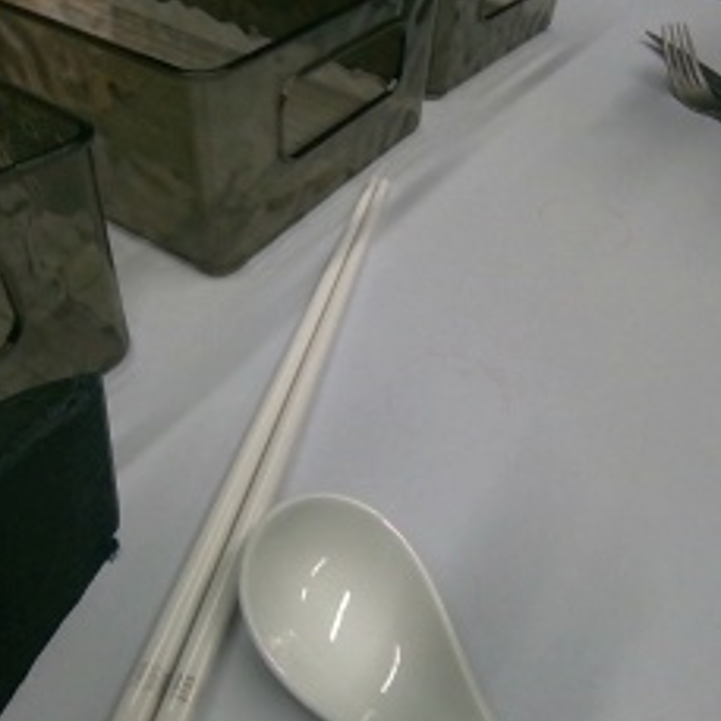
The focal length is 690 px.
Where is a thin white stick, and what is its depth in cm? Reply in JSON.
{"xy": [149, 678], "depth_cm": 15.5}
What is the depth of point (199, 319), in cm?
23.5
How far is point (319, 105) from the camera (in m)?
0.338
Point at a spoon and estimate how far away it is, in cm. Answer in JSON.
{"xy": [354, 634], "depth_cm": 16.0}
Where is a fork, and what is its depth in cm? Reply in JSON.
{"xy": [687, 80], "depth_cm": 38.5}
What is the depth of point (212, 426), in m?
0.205
